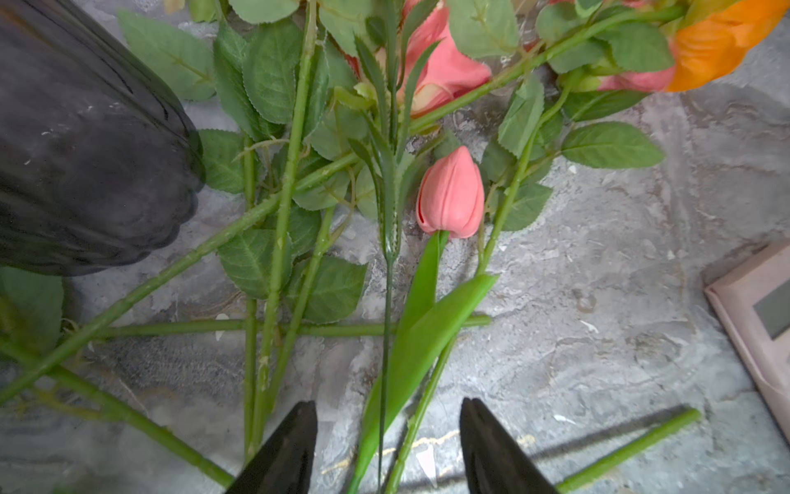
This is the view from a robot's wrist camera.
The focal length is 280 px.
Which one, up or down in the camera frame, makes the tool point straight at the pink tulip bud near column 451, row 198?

up

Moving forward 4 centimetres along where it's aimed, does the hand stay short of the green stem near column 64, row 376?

No

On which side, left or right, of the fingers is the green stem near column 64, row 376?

left

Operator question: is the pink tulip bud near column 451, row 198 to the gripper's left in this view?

No

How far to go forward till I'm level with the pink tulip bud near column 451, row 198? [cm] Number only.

7.1

